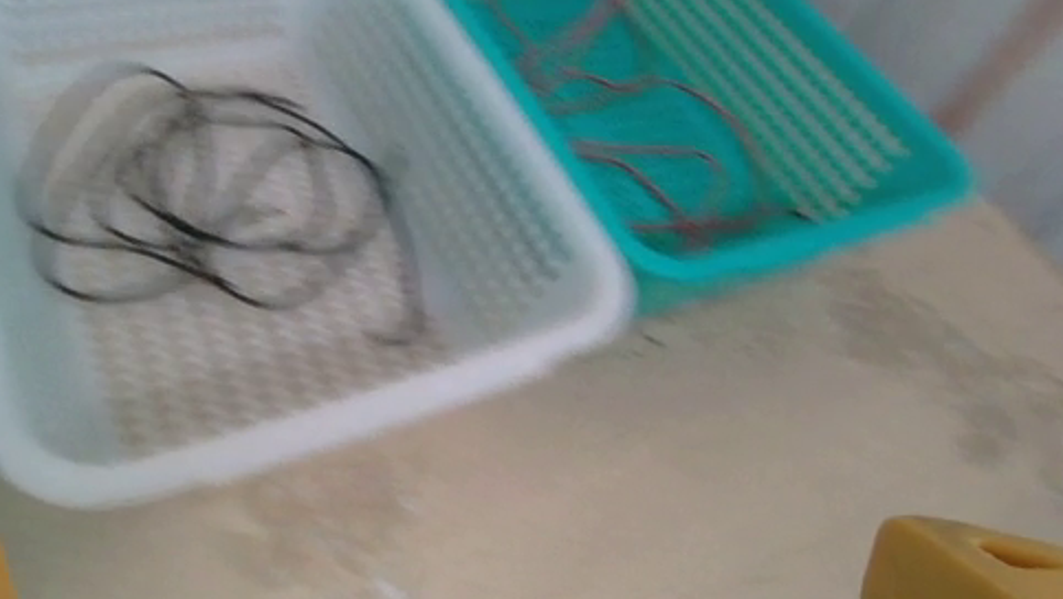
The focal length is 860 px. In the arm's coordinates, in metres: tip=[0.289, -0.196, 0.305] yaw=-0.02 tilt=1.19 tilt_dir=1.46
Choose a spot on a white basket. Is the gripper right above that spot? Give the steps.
White basket: pixel (586, 289)
Where the gripper would land: below the picture
Error right in the picture ≈ 0.116 m
Error up in the picture ≈ 0.206 m
Picture right, in the arm's axes = (cos(yaw), sin(yaw)) = (cos(-0.02), sin(-0.02)) = (1.000, -0.020)
Picture up, in the arm's axes = (-sin(yaw), cos(yaw)) = (0.020, 1.000)
Move = error right × picture right + error up × picture up = 0.116 × (1.000, -0.020) + 0.206 × (0.020, 1.000) = (0.120, 0.204) m
Goal = tip + move = (0.289, -0.196) + (0.120, 0.204) = (0.409, 0.008) m
Length of the move = √(0.120² + 0.204²) = 0.237 m
Lined up (within 0.02 m)? 0.237 ≥ 0.02, so no
